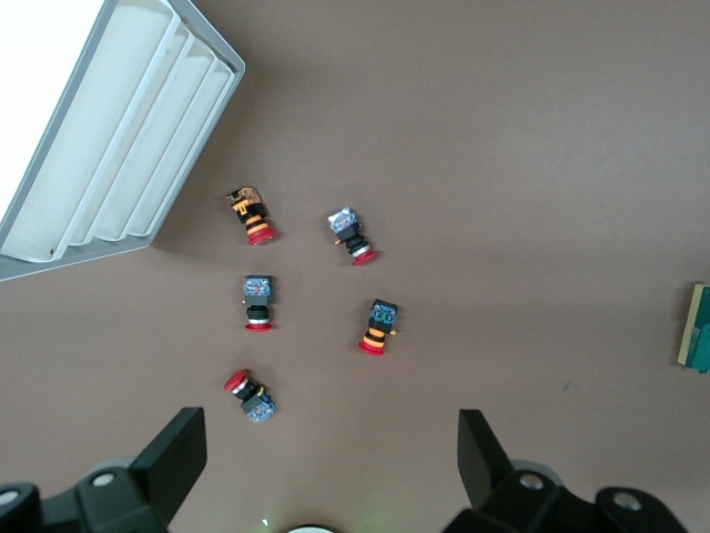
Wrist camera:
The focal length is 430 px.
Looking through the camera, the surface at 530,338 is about 637 millimeters away.
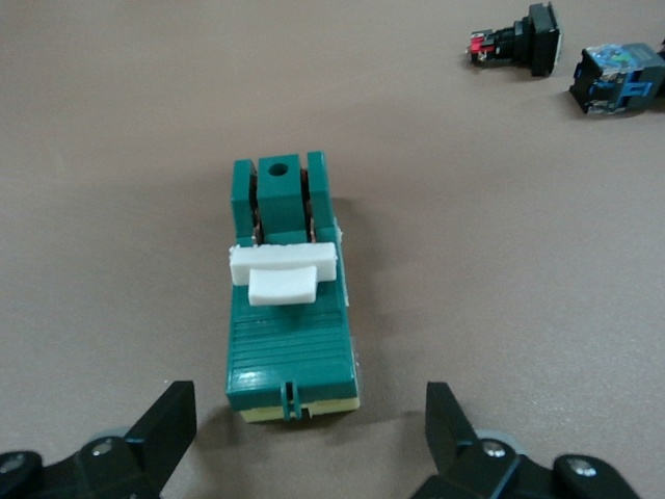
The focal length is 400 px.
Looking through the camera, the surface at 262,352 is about 139 millimeters away.
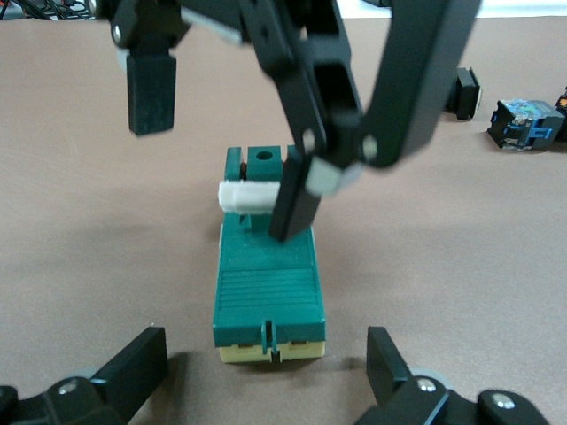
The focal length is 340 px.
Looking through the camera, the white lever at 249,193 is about 151 millimeters away.
